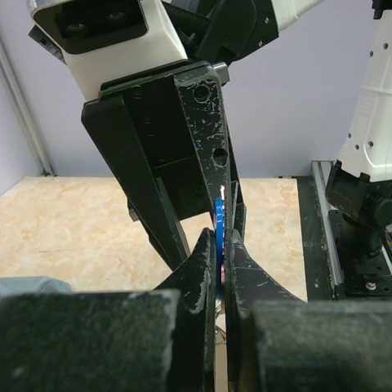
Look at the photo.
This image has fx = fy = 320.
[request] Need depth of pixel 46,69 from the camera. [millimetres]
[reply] The camera is 818 millimetres from pixel 46,69.
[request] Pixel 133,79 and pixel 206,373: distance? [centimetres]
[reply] Best guess: 14.4 centimetres.
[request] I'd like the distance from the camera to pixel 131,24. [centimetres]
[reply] Roughly 14.6 centimetres.
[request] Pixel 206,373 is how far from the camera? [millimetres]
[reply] Close to 67 millimetres.
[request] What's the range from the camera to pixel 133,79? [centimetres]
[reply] 16.7 centimetres, roughly.
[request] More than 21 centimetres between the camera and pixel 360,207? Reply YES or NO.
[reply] YES
